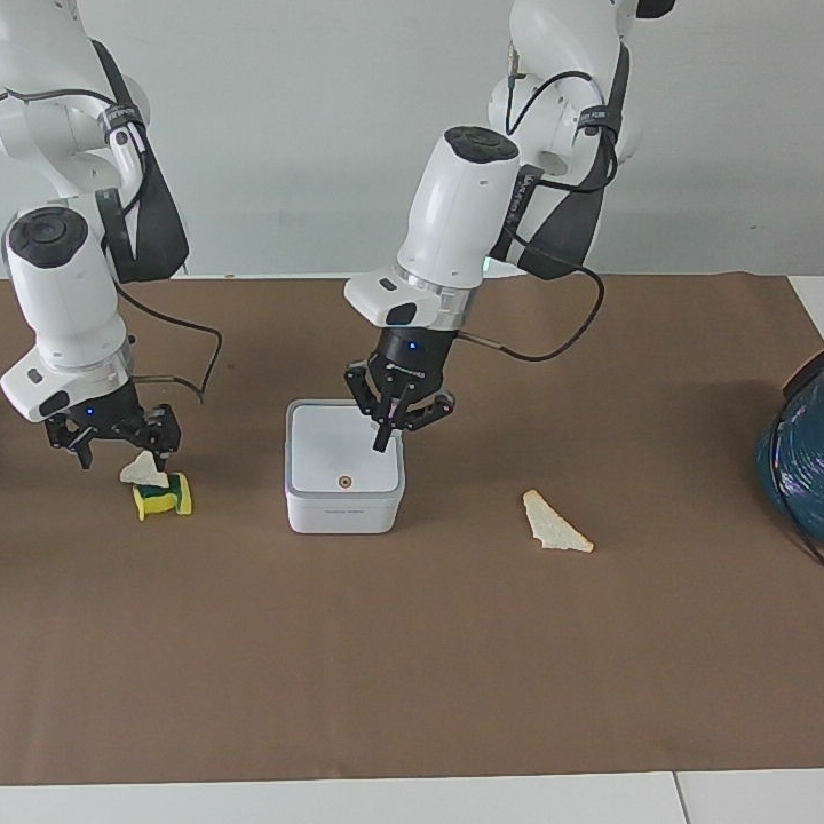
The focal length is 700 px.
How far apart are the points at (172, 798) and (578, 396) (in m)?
0.79
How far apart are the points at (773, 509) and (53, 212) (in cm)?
99.3
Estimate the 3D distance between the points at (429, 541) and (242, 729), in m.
0.34
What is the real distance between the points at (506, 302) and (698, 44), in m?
0.91
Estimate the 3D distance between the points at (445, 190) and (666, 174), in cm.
153.1
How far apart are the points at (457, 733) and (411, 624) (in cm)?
13.5
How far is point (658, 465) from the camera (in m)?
1.02
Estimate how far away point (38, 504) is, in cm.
97.2
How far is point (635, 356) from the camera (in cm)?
114.5
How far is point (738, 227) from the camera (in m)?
2.02
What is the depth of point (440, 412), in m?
0.77
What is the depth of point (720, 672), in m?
0.86
